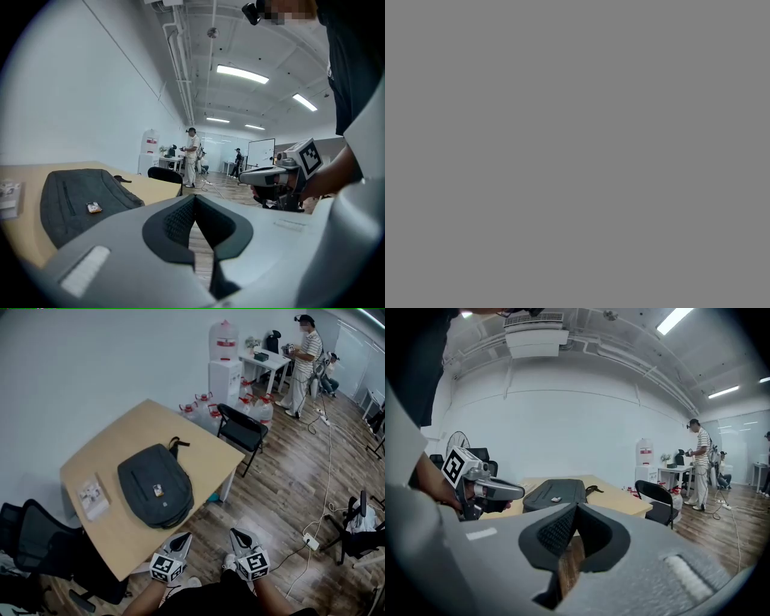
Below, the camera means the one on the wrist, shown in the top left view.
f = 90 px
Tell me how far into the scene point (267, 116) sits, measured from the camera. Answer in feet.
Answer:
~11.9 ft
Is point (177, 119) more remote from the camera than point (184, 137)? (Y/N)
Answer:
N
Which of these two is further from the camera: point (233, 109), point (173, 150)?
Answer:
point (233, 109)
